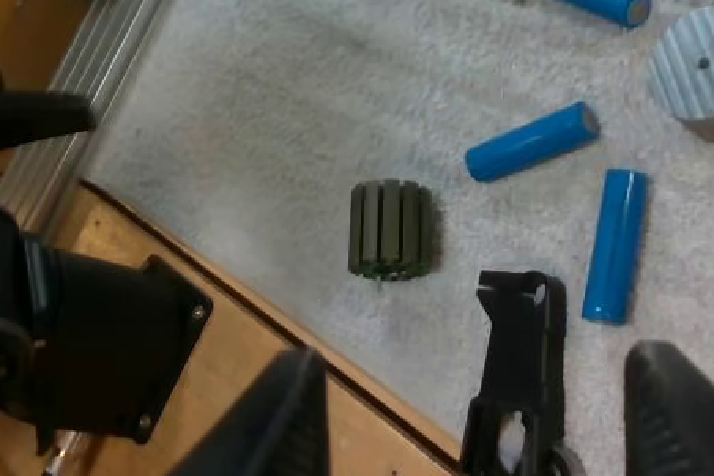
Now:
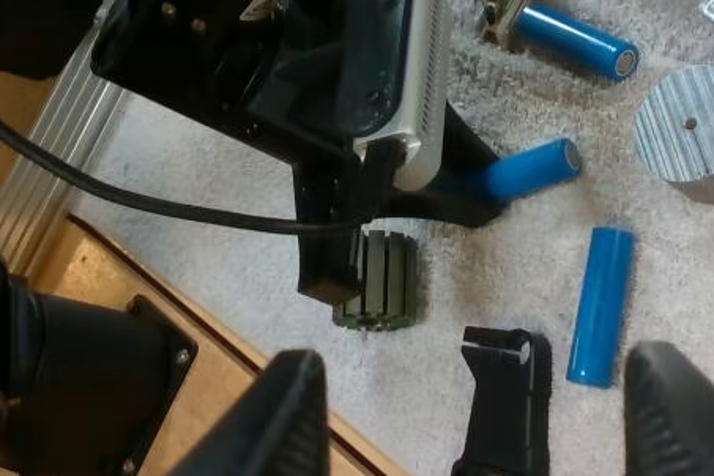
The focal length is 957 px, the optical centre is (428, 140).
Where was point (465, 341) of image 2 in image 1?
[481, 285]
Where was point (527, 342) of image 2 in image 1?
[542, 285]
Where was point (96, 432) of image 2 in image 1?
[114, 387]
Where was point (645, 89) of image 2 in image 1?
[658, 33]
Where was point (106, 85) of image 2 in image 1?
[116, 53]
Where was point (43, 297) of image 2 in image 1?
[58, 250]
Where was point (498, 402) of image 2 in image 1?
[514, 342]
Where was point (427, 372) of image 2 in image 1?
[443, 318]
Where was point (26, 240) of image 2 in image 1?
[38, 206]
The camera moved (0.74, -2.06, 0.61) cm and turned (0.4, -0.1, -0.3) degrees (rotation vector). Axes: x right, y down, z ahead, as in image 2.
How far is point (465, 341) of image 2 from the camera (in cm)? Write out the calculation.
In image 1: (481, 285)
Lens distortion: small
Corrected for the turn = (481, 285) rotated by (-0.4, 0.1, 0.3) degrees = (482, 292)
Shift in y = 292 - 341 = -49 px
Pixels from centre = 292 - 140 = 152 px
Depth = (focal length * move down - pixels from centre * move ahead) / shift = (957 * (-2.06) - 152 * 0.61) / (-49) = (-1971.42 - 92.72) / (-49) = -2064.14 / (-49) = 42.1 cm
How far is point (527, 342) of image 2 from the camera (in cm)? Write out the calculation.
In image 1: (542, 285)
Lens distortion: small
Corrected for the turn = (542, 285) rotated by (-0.4, 0.1, 0.3) degrees = (543, 292)
Shift in y = 292 - 342 = -50 px
Pixels from centre = 292 - 140 = 152 px
Depth = (focal length * move down - pixels from centre * move ahead) / shift = (957 * (-2.06) - 152 * 0.61) / (-50) = (-1971.42 - 92.72) / (-50) = -2064.14 / (-50) = 41.3 cm
